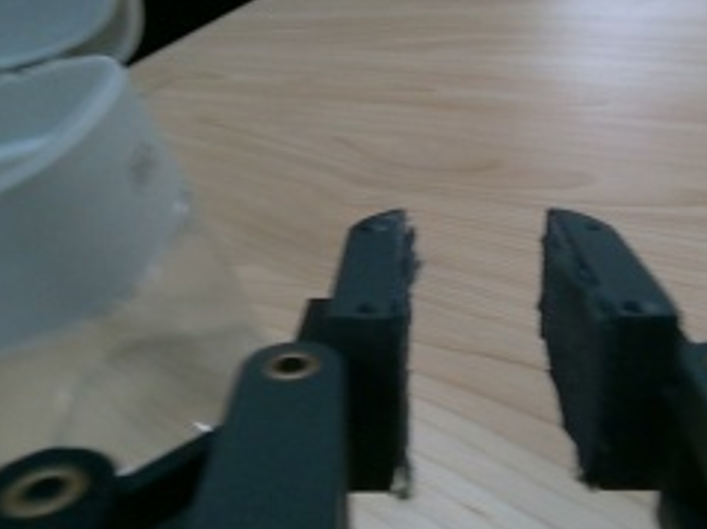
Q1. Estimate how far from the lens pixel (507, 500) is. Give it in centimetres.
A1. It's 15.7 cm away.

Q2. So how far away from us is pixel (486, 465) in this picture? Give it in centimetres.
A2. Close to 16.6 cm.

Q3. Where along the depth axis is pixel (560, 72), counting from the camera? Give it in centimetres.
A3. Estimated at 32.4 cm.

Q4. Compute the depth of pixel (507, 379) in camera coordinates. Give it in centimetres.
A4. 18.4 cm, roughly.

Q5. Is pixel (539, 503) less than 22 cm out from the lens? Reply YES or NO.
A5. YES.

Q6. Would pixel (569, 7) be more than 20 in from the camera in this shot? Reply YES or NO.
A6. NO.

